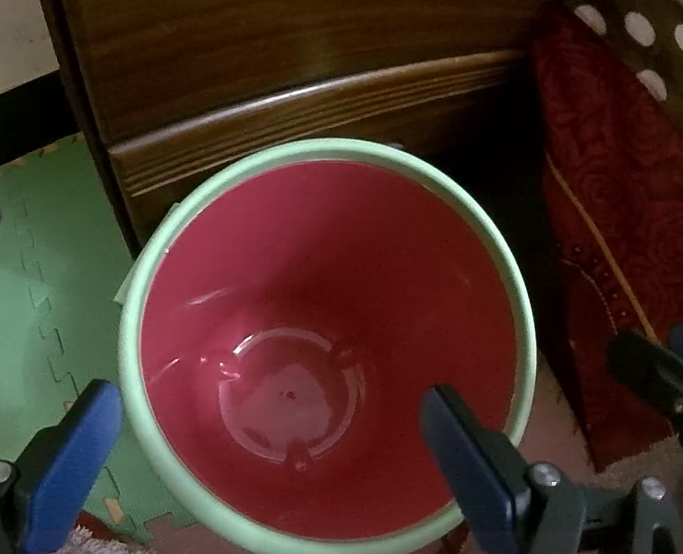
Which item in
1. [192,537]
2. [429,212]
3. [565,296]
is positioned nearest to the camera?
[429,212]

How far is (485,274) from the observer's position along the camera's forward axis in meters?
0.286

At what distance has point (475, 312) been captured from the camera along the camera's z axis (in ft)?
0.985

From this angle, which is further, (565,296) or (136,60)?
(565,296)

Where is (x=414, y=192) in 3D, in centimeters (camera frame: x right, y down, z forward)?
(5.4, -6.0, 29.7)

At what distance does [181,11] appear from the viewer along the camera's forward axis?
14.8 cm

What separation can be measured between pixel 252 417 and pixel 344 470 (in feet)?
0.367

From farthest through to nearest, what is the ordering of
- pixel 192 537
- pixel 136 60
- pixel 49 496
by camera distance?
1. pixel 192 537
2. pixel 136 60
3. pixel 49 496

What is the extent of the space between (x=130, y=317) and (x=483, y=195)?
19.28 inches

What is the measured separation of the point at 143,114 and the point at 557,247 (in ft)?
1.465

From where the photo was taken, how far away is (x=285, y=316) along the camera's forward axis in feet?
1.516

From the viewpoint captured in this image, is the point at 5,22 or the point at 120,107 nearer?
the point at 120,107

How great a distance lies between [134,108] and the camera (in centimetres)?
17.9

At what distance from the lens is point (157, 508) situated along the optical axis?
0.361m

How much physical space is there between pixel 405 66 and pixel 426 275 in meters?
0.164

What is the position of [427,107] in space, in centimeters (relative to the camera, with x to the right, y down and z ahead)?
(8.0, -14.7, 34.7)

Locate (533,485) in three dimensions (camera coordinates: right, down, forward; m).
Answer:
(0.043, 0.044, 0.076)

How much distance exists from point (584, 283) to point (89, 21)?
1.654 ft

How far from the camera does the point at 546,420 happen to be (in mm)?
524

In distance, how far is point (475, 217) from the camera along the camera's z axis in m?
0.280

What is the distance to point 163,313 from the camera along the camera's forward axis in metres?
0.244

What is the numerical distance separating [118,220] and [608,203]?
0.443 m

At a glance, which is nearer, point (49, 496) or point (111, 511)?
point (49, 496)
